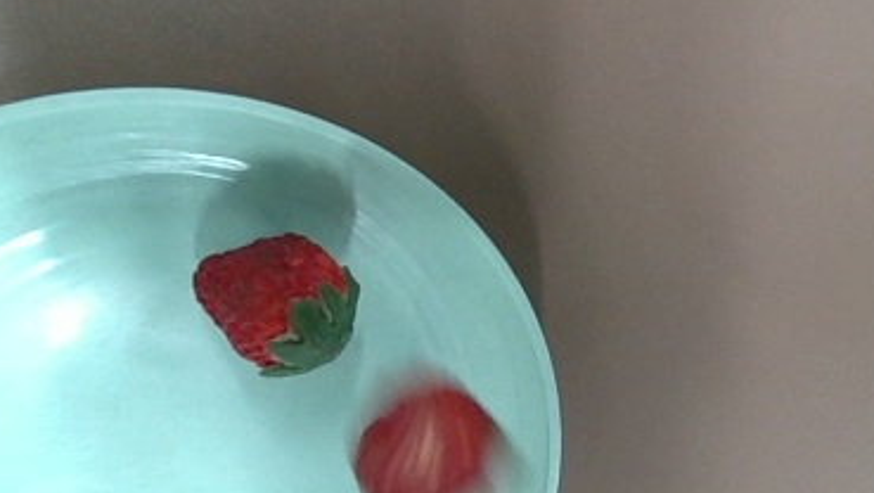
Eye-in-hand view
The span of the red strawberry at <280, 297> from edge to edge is three centimetres.
